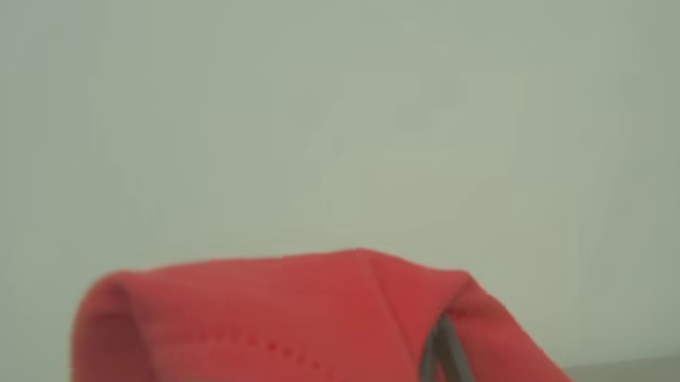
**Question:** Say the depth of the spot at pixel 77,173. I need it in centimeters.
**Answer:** 62.9 cm

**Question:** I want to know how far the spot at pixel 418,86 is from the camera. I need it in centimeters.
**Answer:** 58.5 cm

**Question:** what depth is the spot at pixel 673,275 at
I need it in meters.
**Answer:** 0.592 m

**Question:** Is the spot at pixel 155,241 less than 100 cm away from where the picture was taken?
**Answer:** yes

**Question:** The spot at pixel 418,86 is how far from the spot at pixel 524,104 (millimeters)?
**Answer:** 108 mm

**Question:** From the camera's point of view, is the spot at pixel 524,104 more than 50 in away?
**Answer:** no

